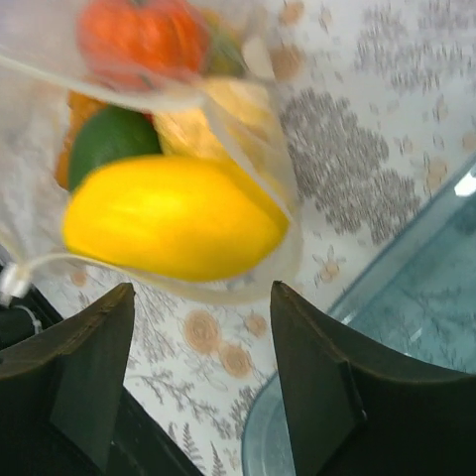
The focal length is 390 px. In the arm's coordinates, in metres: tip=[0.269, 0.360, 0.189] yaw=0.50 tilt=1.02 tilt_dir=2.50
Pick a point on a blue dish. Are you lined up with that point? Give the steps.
Blue dish: at (439, 297)
Going straight down, the gripper lands at: (332, 270)
Offset right in the image ≈ 0.070 m
Offset up in the image ≈ -0.016 m
Image right, in the arm's axes = (cos(yaw), sin(yaw)) = (cos(0.50), sin(0.50)) = (0.878, 0.479)
Image up, in the arm's axes = (-sin(yaw), cos(yaw)) = (-0.479, 0.878)
Move = offset right × image right + offset up × image up = 0.070 × (0.878, 0.479) + (-0.016) × (-0.479, 0.878) = (0.069, 0.019) m
Goal = tip + move = (0.269, 0.360) + (0.069, 0.019) = (0.338, 0.379) m
Length of the move = √(0.069² + 0.019²) = 0.072 m
Lined up (within 0.02 m)? 0.072 ≥ 0.02, so no
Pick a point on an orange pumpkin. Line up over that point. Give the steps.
Orange pumpkin: at (136, 44)
Going straight down, the gripper lands at: (332, 270)
Offset right in the image ≈ -0.066 m
Offset up in the image ≈ 0.129 m
Image right, in the arm's axes = (cos(yaw), sin(yaw)) = (cos(0.50), sin(0.50)) = (0.878, 0.479)
Image up, in the arm's axes = (-sin(yaw), cos(yaw)) = (-0.479, 0.878)
Move = offset right × image right + offset up × image up = -0.066 × (0.878, 0.479) + 0.129 × (-0.479, 0.878) = (-0.120, 0.082) m
Goal = tip + move = (0.269, 0.360) + (-0.120, 0.082) = (0.149, 0.442) m
Length of the move = √((-0.120)² + 0.082²) = 0.145 m
Already lined up (within 0.02 m)? 0.145 ≥ 0.02, so no
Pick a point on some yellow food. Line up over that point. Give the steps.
Yellow food: at (186, 218)
Going straight down, the gripper lands at: (332, 270)
Offset right in the image ≈ -0.024 m
Offset up in the image ≈ 0.030 m
Image right, in the arm's axes = (cos(yaw), sin(yaw)) = (cos(0.50), sin(0.50)) = (0.878, 0.479)
Image up, in the arm's axes = (-sin(yaw), cos(yaw)) = (-0.479, 0.878)
Move = offset right × image right + offset up × image up = -0.024 × (0.878, 0.479) + 0.030 × (-0.479, 0.878) = (-0.035, 0.015) m
Goal = tip + move = (0.269, 0.360) + (-0.035, 0.015) = (0.234, 0.375) m
Length of the move = √((-0.035)² + 0.015²) = 0.038 m
Already lined up (within 0.02 m)? 0.038 ≥ 0.02, so no
